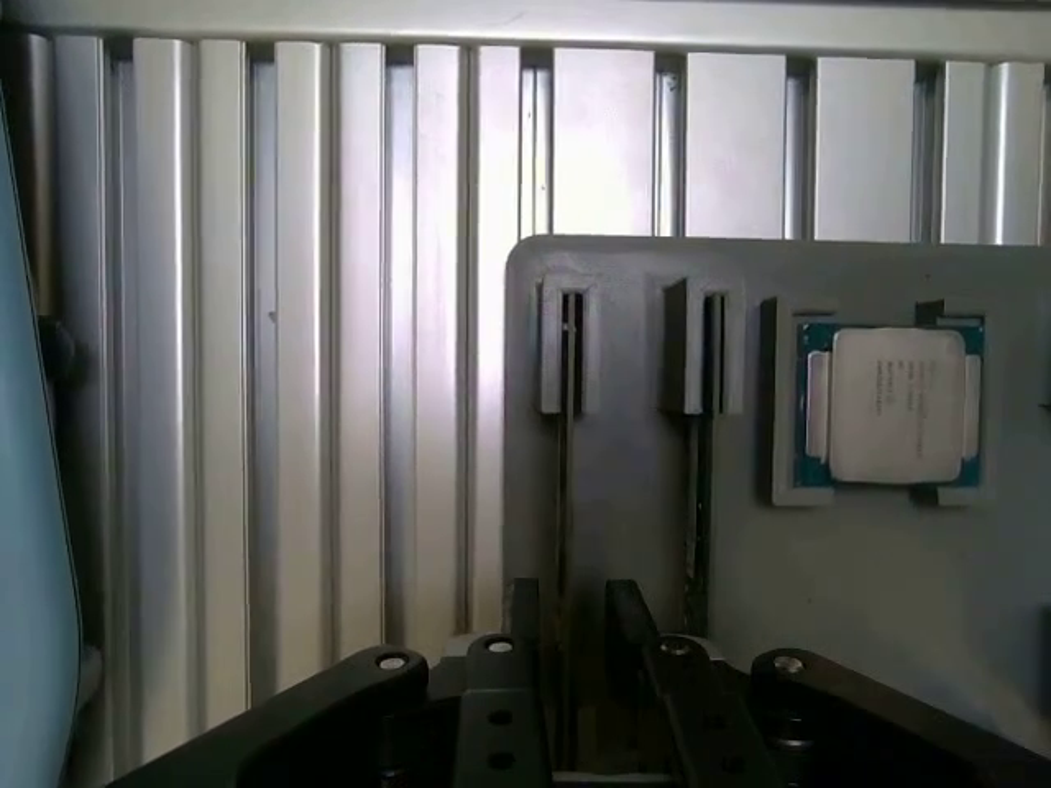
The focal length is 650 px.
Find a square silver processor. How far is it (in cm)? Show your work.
Location: (899, 378)
Endpoints: (899, 329), (899, 483)
Span in pixels = 483 - 329 = 154 px
True span ≈ 4.2 cm
Distance from the camera = focal length * true span / span in pixels = 650 * 4.2 / 154 = 17.7 cm
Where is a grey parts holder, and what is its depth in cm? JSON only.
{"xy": [659, 485], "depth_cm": 18.6}
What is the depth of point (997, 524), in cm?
19.1
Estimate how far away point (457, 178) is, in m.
0.191
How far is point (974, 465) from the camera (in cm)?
17.9
